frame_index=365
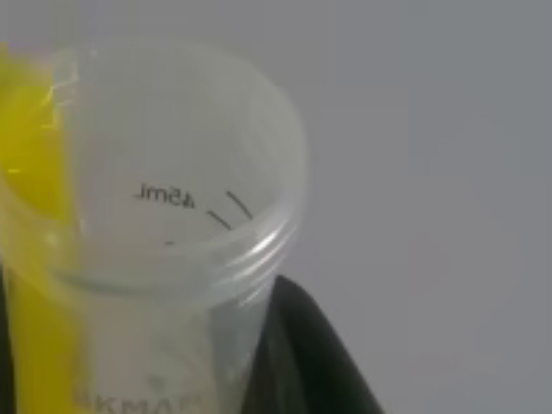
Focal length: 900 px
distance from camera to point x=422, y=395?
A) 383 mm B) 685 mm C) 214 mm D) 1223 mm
A) 383 mm
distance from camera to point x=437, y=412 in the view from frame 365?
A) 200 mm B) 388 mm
B) 388 mm
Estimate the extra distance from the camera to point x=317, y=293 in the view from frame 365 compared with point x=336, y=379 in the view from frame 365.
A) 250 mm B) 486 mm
A) 250 mm
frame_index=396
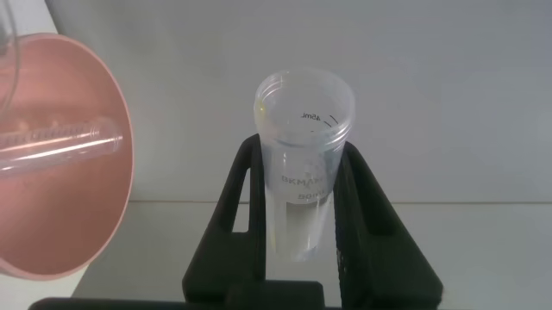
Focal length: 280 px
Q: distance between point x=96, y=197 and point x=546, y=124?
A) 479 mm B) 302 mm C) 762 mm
A) 479 mm
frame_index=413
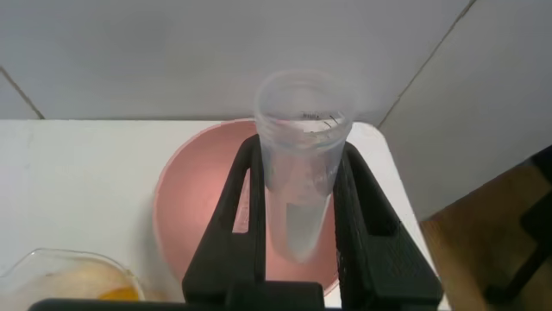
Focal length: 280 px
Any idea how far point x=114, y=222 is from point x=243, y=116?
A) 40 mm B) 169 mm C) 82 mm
B) 169 mm
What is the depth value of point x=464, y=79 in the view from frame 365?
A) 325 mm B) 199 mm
A) 325 mm
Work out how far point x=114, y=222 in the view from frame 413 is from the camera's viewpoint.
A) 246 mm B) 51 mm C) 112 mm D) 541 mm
A) 246 mm
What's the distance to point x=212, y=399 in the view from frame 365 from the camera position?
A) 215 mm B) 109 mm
B) 109 mm
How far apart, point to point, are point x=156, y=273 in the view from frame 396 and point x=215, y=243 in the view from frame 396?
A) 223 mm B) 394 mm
B) 394 mm
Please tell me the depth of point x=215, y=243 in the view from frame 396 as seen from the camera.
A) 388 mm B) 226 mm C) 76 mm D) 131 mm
C) 76 mm
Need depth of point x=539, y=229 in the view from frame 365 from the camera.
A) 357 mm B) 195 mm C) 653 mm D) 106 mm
A) 357 mm
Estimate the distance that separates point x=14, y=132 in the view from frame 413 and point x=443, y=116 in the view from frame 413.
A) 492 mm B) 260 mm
A) 492 mm
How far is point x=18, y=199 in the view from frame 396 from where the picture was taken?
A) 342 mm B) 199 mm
B) 199 mm
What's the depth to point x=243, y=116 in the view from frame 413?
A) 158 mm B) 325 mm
B) 325 mm
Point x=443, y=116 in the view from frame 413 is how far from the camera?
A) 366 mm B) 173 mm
A) 366 mm
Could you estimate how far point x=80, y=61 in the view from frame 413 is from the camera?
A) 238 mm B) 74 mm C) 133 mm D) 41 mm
A) 238 mm
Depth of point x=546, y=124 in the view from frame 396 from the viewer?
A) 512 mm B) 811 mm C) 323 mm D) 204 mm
C) 323 mm
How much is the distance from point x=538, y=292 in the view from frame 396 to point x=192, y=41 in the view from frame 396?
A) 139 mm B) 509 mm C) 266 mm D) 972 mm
B) 509 mm
